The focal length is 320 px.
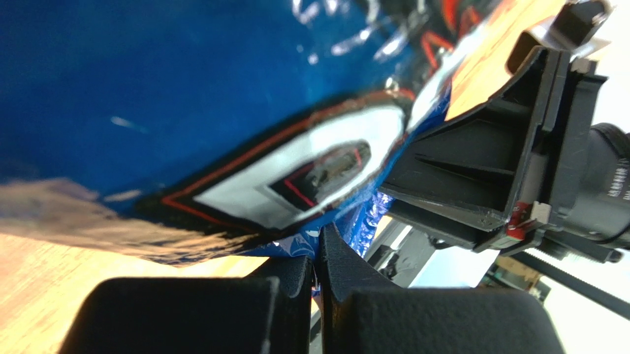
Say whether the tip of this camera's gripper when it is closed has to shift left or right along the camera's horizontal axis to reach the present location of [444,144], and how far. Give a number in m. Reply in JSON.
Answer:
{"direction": "right", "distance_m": 0.067}

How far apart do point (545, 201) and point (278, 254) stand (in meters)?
0.125

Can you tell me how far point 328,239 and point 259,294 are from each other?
0.077 metres

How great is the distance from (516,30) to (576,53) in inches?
7.14

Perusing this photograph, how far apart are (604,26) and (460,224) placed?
0.147 meters

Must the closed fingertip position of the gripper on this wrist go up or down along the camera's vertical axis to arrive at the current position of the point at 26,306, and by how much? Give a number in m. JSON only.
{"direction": "down", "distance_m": 0.029}

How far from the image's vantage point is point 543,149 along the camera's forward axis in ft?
0.516

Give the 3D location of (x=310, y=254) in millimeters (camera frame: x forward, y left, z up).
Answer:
(101, 3, -23)

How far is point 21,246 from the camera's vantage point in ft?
0.367

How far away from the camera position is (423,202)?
163 mm

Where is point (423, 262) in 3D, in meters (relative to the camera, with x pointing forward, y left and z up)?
(0.418, -0.136, -0.108)

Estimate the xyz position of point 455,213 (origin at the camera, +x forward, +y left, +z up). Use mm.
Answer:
(156, -66, -16)

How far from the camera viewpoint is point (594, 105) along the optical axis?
15.2 centimetres

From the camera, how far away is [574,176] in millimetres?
144

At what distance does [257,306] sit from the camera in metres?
0.032

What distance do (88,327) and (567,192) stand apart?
17.5 cm

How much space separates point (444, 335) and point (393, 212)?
0.178 meters

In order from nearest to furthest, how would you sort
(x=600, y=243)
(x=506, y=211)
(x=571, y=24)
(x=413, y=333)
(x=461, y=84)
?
1. (x=413, y=333)
2. (x=506, y=211)
3. (x=600, y=243)
4. (x=571, y=24)
5. (x=461, y=84)

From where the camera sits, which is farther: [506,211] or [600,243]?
[600,243]

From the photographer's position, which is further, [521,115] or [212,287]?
[521,115]

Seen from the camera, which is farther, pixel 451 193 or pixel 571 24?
pixel 571 24

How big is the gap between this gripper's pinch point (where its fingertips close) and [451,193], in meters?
0.069

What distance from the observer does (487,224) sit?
0.497ft

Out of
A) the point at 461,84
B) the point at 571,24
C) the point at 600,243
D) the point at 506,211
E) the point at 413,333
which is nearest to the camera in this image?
the point at 413,333

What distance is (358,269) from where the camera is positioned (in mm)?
86

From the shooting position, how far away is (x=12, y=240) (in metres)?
0.110

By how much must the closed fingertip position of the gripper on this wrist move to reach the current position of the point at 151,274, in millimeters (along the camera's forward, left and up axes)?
(4, 80, -27)
